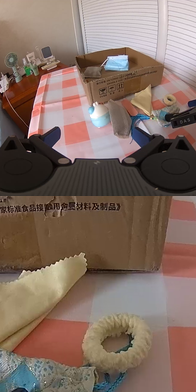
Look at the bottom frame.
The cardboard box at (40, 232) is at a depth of 20 centimeters.
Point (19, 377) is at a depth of 14 centimeters.
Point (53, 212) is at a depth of 19 centimeters.
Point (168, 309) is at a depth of 20 centimeters.
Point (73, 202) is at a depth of 18 centimeters.
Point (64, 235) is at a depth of 20 centimeters.
